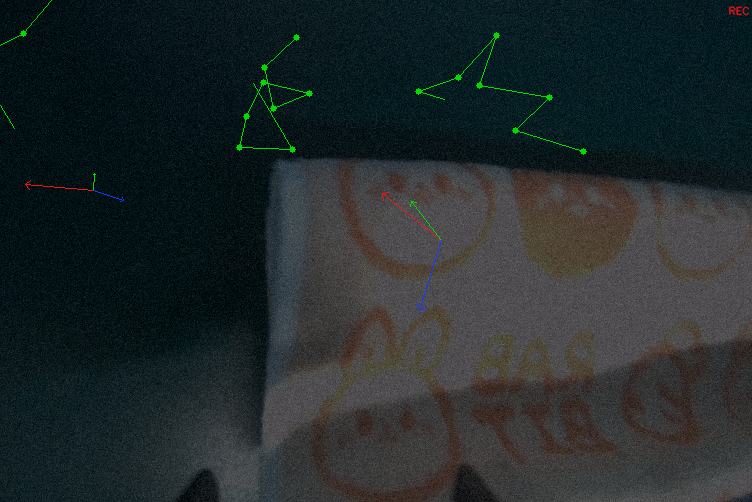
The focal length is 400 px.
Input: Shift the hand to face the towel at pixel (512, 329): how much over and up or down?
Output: 0.056 meters right, 0.007 meters up
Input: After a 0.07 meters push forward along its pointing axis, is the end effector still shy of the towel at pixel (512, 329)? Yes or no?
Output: No
